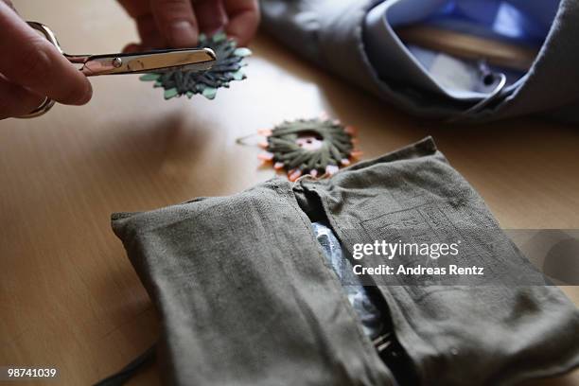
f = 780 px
Bigger object, the metal scissors or the green thread bundle seen at x=208, y=77? answer pls Answer: the metal scissors
